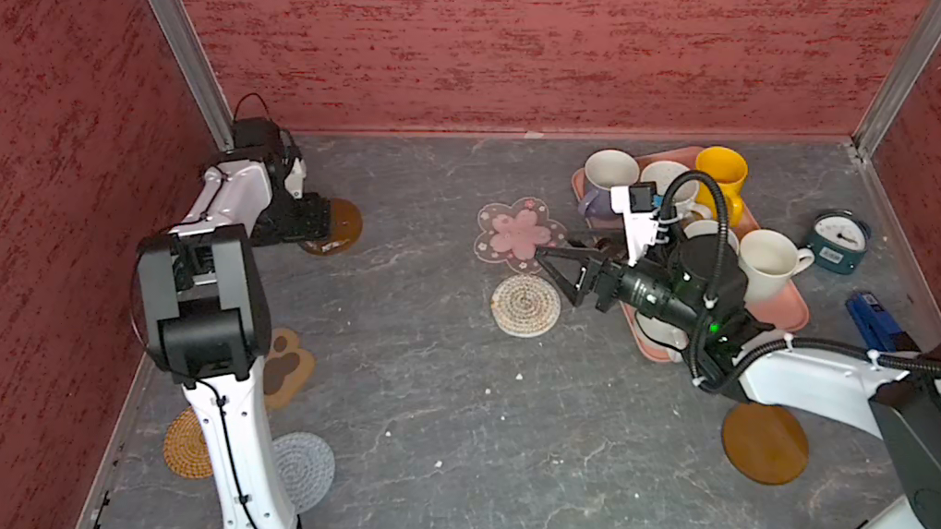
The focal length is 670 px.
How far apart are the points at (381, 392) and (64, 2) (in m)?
0.644
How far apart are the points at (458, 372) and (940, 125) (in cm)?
85.2
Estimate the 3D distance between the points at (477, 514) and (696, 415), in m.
0.319
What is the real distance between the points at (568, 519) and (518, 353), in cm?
23.2
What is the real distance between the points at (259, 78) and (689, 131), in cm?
79.2
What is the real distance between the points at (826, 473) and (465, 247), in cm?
59.7
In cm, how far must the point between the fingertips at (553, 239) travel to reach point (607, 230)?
7.0
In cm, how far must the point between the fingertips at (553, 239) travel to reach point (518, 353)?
23.2
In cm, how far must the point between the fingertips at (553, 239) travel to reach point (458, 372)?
27.0
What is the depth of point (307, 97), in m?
1.217
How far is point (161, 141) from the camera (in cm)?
106.1
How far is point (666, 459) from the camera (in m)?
0.871
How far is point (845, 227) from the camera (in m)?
1.055
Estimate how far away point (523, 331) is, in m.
0.984
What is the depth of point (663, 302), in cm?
74.9
